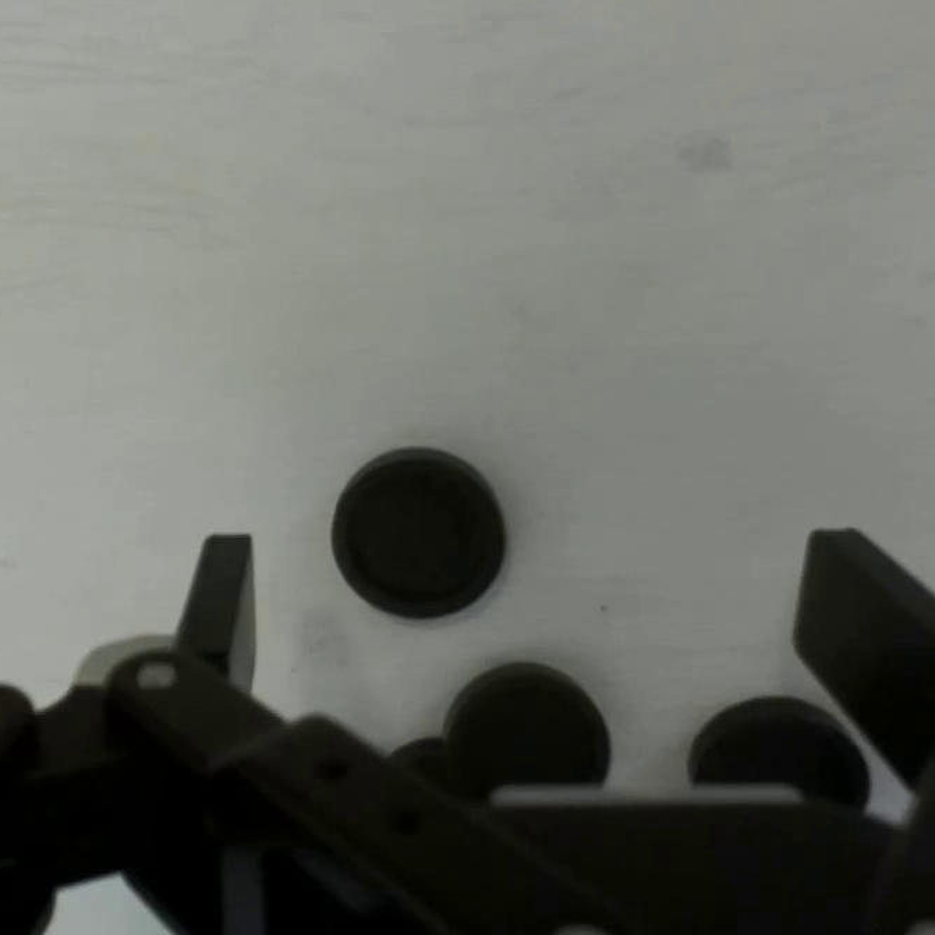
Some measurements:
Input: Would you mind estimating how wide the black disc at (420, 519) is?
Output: 3.1 centimeters
